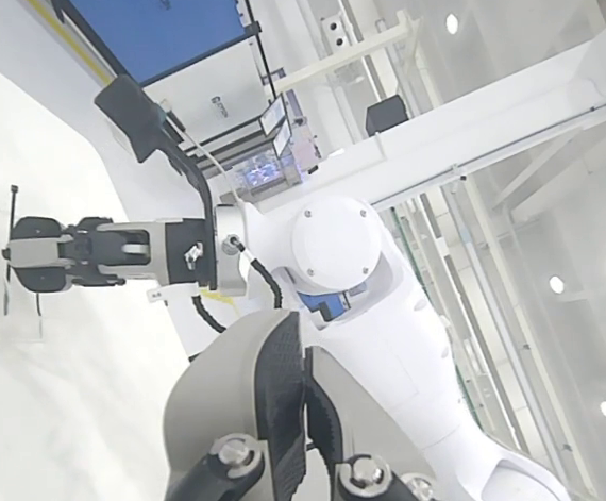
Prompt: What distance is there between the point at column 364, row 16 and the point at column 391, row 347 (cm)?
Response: 523.7 cm

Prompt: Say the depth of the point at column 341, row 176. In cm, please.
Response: 297.5 cm

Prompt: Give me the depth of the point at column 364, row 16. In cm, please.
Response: 509.0 cm

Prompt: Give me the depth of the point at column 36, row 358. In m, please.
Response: 0.398 m

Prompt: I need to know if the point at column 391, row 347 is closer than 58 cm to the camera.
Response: yes

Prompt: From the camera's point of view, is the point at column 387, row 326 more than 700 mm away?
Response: no

